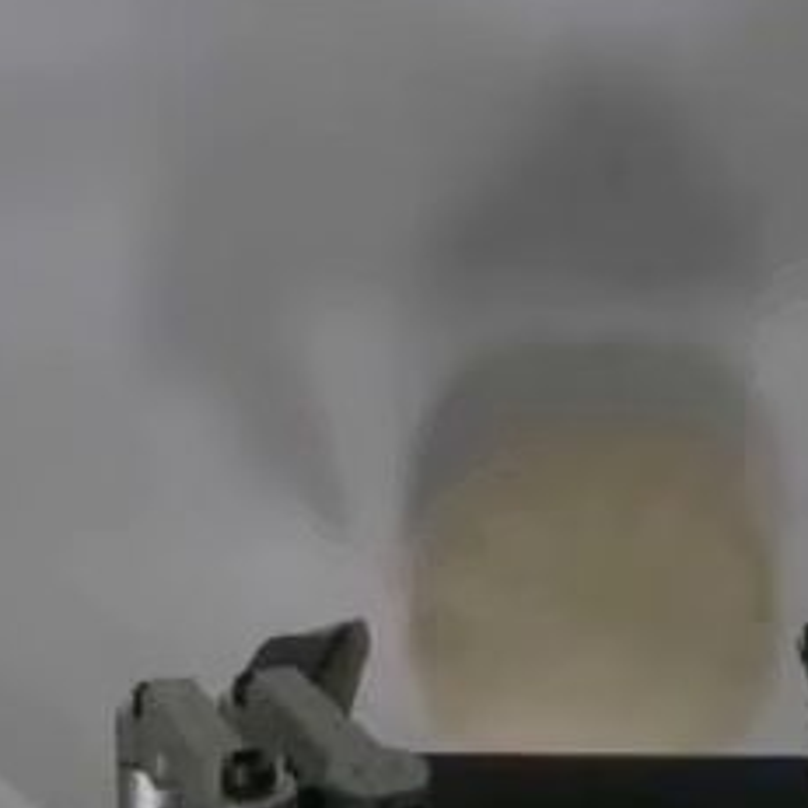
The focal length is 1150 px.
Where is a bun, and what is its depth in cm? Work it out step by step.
Pixel: (592, 578)
Endpoints: (414, 589), (771, 589)
Apparent size = 771 - 414 = 357 px
Actual size: about 7.8 cm
Distance from the camera = focal length * actual size / apparent size = 1150 * 7.8 / 357 = 25.1 cm
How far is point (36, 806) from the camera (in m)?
0.244
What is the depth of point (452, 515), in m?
0.245
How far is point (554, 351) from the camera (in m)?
0.246
